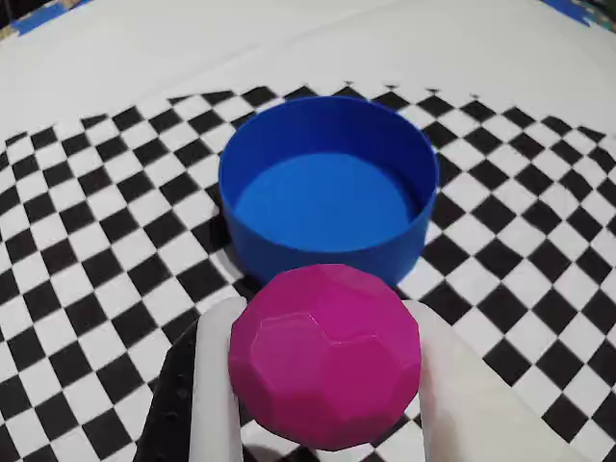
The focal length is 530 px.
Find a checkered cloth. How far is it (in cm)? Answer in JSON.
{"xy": [114, 243], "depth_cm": 25.0}
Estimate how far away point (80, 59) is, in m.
0.356
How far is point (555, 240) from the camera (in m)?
0.260
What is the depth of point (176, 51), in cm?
36.0
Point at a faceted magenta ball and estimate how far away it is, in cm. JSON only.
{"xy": [325, 355], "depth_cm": 8.5}
